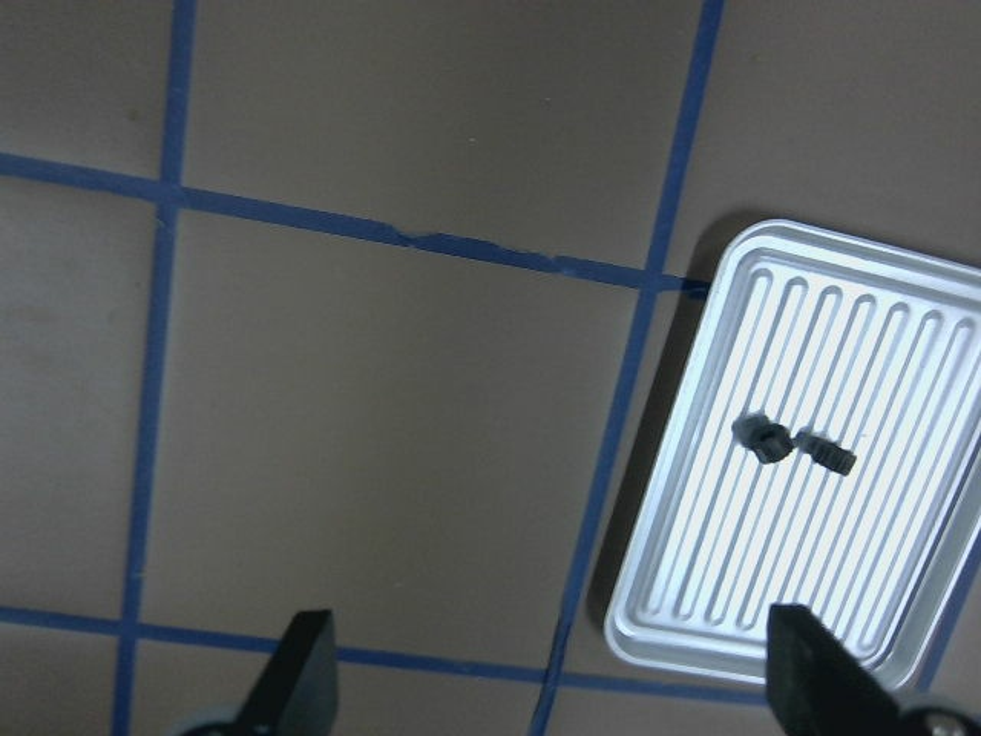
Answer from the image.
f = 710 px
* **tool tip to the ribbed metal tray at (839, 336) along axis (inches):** 9.0
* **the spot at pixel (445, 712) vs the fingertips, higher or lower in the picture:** lower
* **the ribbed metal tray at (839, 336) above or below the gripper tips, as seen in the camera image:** above
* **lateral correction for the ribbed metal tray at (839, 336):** right
